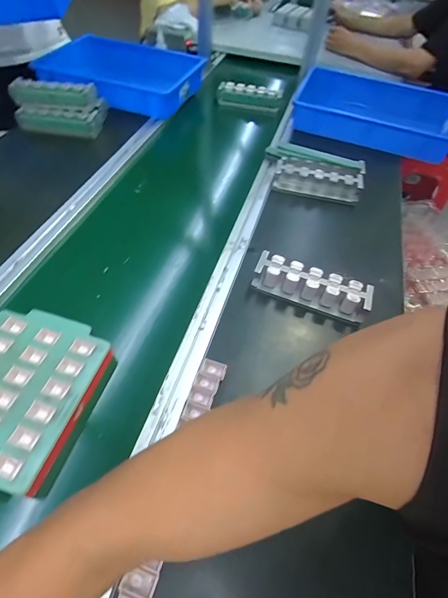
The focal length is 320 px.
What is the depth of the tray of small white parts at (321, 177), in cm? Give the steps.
Edge pixels: (265, 154), (364, 175)
Physical size ≈ 22.9 cm
Size in pixels = √((364 − 265)² + (175 − 154)²) = 101 px
Depth = focal length × physical size / size in pixels = 320 × 22.9 / 101 = 72.6 cm
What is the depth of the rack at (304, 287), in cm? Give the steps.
Edge pixels: (254, 269), (372, 308)
Physical size ≈ 20.6 cm
Size in pixels = √((372 − 254)² + (308 − 269)²) = 124 px
Depth = focal length × physical size / size in pixels = 320 × 20.6 / 124 = 53.2 cm
